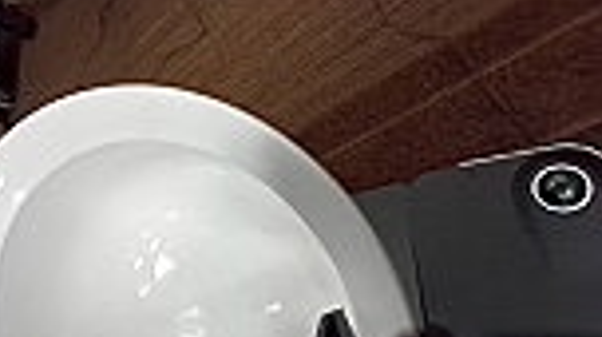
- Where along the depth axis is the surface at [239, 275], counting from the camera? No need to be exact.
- 17 cm.
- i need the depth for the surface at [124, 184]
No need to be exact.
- 16 cm.
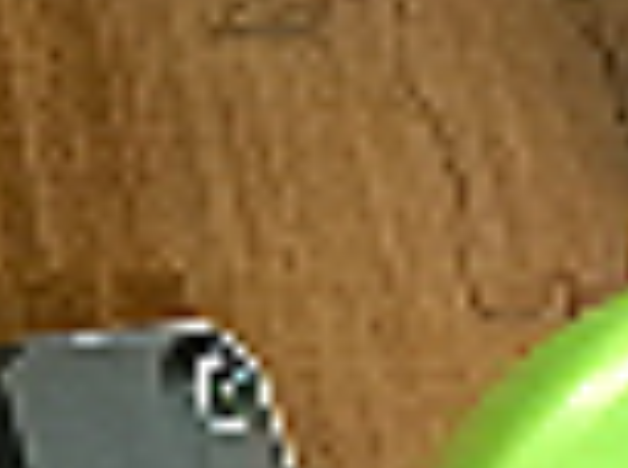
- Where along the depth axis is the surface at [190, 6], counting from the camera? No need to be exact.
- 135 cm.
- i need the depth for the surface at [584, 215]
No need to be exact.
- 191 cm.
